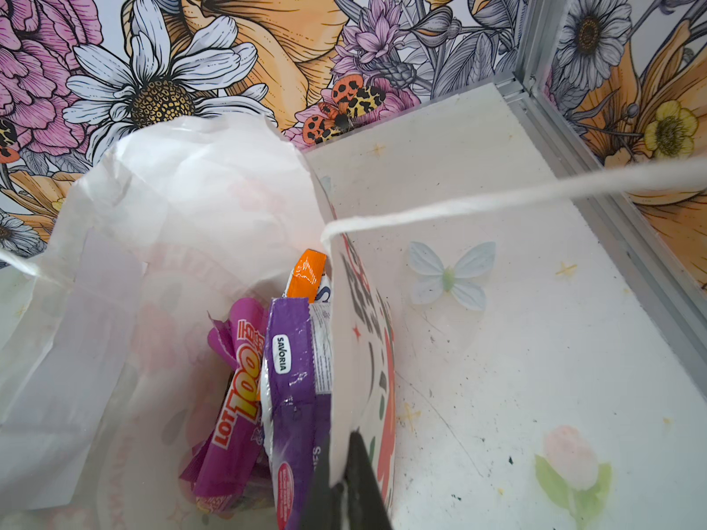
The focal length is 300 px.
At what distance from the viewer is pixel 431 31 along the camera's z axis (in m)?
0.453

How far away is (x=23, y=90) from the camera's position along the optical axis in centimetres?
39.5

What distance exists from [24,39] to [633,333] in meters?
0.743

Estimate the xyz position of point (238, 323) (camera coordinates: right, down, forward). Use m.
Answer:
(-0.087, 0.042, 0.221)

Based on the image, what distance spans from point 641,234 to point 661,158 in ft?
0.267

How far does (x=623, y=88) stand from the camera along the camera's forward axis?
38.1 centimetres

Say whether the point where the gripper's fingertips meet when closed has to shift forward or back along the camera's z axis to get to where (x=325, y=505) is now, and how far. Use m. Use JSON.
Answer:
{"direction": "back", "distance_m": 0.030}

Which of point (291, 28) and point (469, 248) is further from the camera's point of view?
point (291, 28)

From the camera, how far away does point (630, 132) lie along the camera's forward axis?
386mm

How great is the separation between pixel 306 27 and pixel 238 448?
1.535ft

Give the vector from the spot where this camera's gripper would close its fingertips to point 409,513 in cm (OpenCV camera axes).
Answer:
(5.7, 16.3, 17.8)

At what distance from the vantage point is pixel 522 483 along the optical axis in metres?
0.263

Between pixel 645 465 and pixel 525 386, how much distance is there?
99 mm

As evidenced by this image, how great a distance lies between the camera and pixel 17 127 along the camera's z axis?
0.429 metres

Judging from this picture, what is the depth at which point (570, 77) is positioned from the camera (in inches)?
18.08

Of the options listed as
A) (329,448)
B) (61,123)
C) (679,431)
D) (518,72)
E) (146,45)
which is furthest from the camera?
(518,72)

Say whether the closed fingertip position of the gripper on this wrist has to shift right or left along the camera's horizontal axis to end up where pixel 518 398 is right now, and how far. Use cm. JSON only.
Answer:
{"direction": "right", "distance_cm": 16.7}

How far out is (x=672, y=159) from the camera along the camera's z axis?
0.345m

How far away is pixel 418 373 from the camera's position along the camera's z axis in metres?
0.324

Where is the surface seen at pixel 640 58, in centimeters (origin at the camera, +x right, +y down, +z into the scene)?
(31.6, -21.4, 35.4)

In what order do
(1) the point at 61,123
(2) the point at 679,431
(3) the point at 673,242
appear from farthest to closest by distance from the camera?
(1) the point at 61,123
(3) the point at 673,242
(2) the point at 679,431

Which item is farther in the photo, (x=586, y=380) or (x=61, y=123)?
(x=61, y=123)

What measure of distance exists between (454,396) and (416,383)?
39 millimetres

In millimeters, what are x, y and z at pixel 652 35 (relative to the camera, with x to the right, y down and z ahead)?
(311, -224, 336)

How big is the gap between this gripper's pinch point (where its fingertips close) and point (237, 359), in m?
0.145

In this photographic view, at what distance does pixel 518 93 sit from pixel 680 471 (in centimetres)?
48.7

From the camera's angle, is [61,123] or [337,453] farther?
[61,123]
